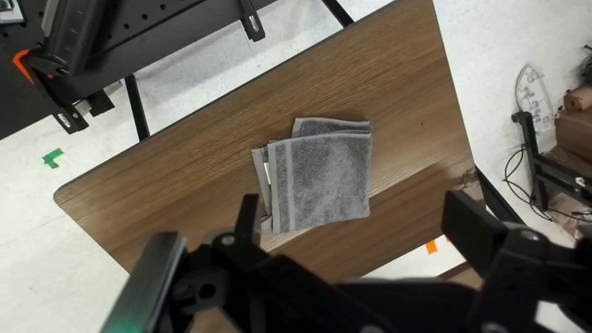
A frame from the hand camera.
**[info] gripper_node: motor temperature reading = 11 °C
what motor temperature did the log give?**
11 °C

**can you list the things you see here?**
there's a folded grey towel, a wooden tabletop, black gripper parts, a black metal frame, some cables, and bits of green and orange tape on a pale floor.

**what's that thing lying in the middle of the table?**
a folded grey towel

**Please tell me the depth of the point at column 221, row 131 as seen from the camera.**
The camera sees the point at column 221, row 131 at a depth of 514 millimeters.

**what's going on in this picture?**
a robot's wrist camera looks down at a folded grey towel lying on a wooden table, with a pale floor and black equipment around it.

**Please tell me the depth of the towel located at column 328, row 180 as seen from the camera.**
The distance from the camera to the towel located at column 328, row 180 is 578 millimeters.

